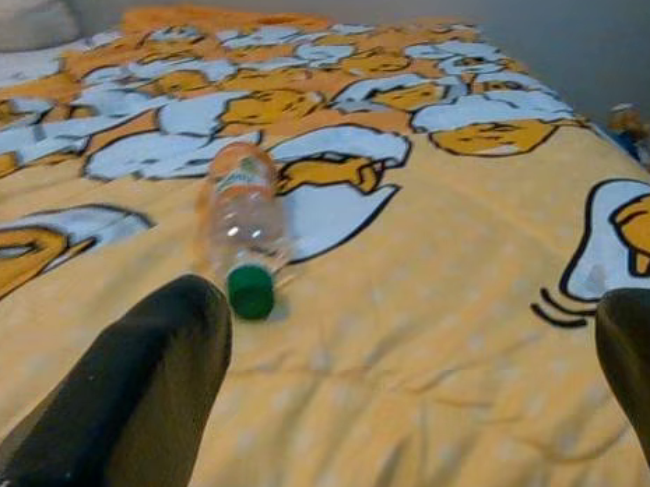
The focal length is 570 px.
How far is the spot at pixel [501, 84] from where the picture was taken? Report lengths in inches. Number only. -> 29.6
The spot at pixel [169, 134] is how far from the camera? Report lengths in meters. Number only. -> 0.651
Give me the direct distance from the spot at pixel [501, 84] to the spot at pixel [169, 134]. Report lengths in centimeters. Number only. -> 43.2
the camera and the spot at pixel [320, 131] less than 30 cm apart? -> no
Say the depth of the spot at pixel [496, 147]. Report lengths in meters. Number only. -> 0.541
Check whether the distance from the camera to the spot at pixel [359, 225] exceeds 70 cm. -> no
